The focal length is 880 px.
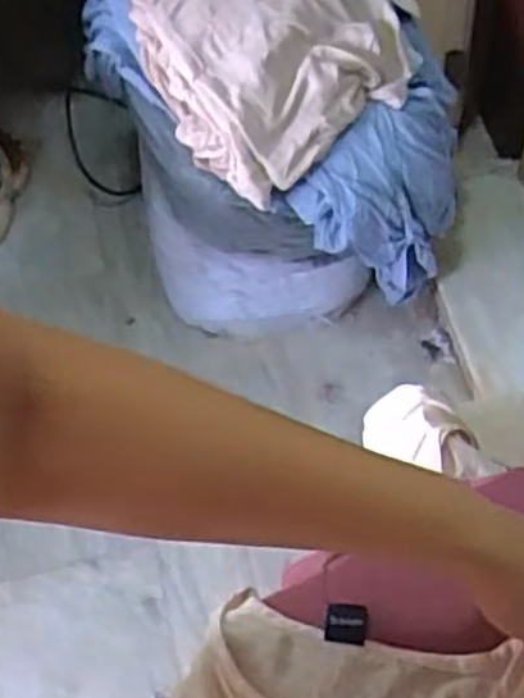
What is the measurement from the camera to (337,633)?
510 millimetres

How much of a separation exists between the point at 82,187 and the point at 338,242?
0.705 meters

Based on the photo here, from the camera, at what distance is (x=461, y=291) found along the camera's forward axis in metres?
1.653

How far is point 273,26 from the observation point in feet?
4.616

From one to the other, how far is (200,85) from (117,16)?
217 millimetres

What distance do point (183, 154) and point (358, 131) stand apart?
0.271 meters

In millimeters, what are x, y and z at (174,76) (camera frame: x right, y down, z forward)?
(-129, -410, 1452)

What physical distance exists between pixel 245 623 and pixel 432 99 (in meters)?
1.117

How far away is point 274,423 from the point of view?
0.392 metres

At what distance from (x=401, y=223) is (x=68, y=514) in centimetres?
111.0

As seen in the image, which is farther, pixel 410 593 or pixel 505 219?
pixel 505 219

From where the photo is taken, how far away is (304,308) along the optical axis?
64.18 inches

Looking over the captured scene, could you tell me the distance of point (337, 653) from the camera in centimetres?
50.5

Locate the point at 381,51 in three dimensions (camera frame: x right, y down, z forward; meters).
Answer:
(0.185, -0.445, 1.416)

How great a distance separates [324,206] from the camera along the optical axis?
1395mm

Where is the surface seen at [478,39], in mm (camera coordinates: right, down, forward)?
(395, -552, 1669)

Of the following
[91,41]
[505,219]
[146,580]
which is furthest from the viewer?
[505,219]

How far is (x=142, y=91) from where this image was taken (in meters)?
1.497

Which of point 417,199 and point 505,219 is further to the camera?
point 505,219

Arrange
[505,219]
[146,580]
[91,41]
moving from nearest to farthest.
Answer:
1. [146,580]
2. [91,41]
3. [505,219]

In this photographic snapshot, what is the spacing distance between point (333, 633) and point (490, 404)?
519 mm

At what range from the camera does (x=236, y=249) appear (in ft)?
4.988

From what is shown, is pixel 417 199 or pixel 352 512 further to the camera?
pixel 417 199
